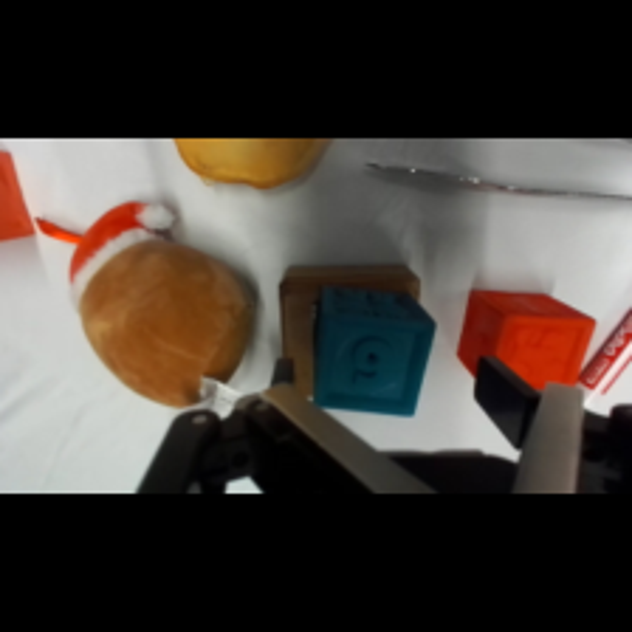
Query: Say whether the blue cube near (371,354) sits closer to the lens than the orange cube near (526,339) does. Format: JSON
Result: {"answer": true}
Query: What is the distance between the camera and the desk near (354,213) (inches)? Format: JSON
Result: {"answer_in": 9.2}
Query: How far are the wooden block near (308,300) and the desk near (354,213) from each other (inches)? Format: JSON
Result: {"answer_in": 2.8}
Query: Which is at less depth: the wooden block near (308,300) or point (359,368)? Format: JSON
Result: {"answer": "point (359,368)"}
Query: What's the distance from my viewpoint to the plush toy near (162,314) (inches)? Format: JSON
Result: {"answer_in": 7.4}
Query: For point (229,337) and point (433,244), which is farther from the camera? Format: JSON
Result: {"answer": "point (433,244)"}
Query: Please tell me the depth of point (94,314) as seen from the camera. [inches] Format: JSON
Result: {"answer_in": 7.7}
